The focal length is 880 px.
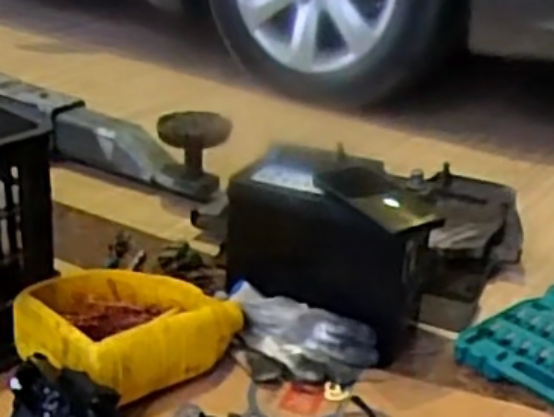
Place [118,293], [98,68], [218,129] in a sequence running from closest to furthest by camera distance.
[118,293] → [218,129] → [98,68]

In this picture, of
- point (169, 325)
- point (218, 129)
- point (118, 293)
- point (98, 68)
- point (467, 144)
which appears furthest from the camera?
point (98, 68)

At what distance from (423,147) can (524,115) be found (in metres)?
0.321

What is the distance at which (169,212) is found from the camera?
1469 mm

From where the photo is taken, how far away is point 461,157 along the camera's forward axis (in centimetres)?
189.8

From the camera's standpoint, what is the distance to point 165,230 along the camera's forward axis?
138.5 cm

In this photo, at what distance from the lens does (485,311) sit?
4.044 ft

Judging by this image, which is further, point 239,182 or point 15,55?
point 15,55

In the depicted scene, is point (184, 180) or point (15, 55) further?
point (15, 55)

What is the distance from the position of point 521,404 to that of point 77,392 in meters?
0.510

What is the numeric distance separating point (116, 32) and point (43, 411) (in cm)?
187.1

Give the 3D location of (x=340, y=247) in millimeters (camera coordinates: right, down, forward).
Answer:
(88, 54, 1226)

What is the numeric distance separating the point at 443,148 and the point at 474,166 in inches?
4.75

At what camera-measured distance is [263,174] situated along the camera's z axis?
110.9 cm

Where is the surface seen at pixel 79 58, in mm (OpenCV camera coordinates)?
(-505, -383, 2241)

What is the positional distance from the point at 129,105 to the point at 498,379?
134.9cm

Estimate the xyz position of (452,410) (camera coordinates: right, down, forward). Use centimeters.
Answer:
(19.8, 22.8, 99.1)

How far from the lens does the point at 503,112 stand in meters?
2.056

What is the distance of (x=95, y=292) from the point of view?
1017mm

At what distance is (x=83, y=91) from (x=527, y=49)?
107.6 centimetres

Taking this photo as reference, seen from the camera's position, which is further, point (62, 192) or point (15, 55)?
point (15, 55)

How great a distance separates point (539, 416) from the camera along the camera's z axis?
3.267ft

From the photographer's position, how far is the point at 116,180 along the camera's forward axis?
60.45 inches
